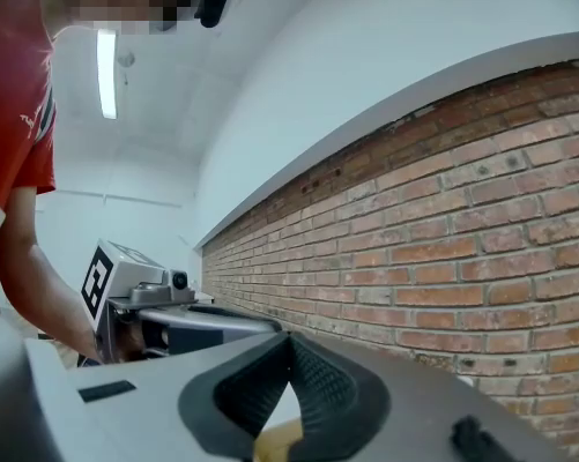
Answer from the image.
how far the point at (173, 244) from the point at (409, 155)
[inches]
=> 124.2 inches
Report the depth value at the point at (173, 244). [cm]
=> 259.4 centimetres
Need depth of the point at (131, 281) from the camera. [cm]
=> 11.8 centimetres
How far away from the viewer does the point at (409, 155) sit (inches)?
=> 18.8 inches
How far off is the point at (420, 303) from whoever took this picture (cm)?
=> 39.3 centimetres
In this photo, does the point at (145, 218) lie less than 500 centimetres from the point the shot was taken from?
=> yes
